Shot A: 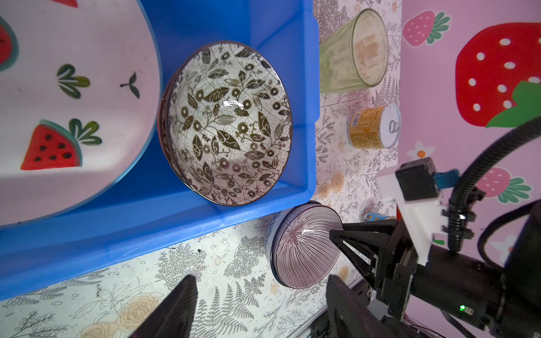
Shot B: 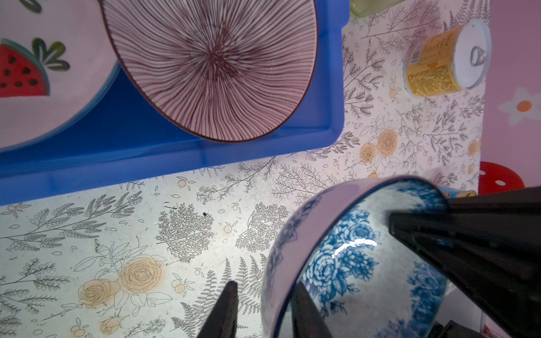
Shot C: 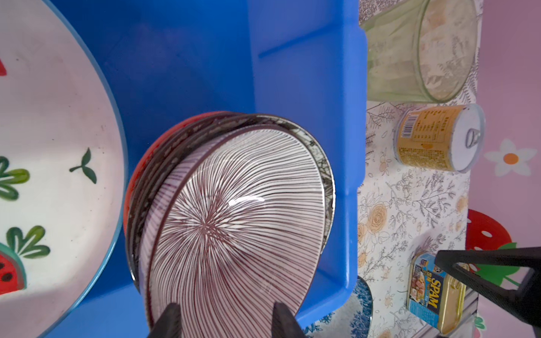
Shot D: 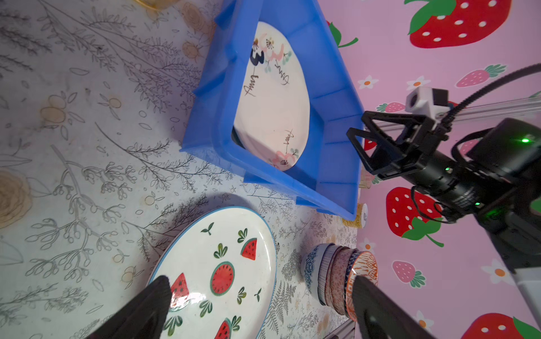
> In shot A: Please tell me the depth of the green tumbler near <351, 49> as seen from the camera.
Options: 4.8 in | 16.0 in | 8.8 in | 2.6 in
8.8 in
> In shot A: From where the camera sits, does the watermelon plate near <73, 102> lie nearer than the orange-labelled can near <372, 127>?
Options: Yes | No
Yes
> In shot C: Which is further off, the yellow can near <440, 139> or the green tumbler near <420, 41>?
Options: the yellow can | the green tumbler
the yellow can
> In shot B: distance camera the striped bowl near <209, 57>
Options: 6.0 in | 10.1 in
6.0 in
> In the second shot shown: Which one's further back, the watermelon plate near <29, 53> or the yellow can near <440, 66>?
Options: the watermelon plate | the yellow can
the yellow can
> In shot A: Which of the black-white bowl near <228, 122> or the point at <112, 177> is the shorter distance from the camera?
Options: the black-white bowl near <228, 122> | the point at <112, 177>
the point at <112, 177>
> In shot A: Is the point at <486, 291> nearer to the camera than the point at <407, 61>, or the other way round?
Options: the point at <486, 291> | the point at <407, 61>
the point at <486, 291>
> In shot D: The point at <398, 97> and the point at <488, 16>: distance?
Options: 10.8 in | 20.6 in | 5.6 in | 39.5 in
10.8 in
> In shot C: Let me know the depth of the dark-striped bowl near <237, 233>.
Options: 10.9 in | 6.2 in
6.2 in
